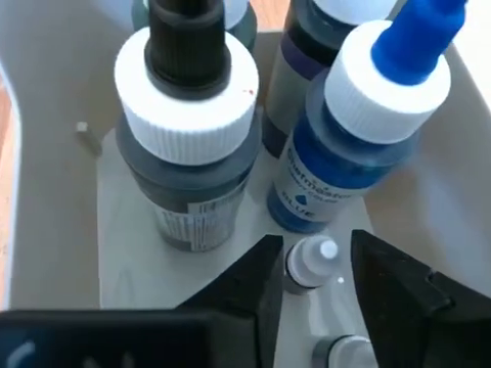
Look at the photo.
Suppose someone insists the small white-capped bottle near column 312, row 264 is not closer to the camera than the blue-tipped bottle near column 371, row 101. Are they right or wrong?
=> right
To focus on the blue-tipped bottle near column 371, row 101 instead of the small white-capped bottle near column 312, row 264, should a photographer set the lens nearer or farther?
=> nearer
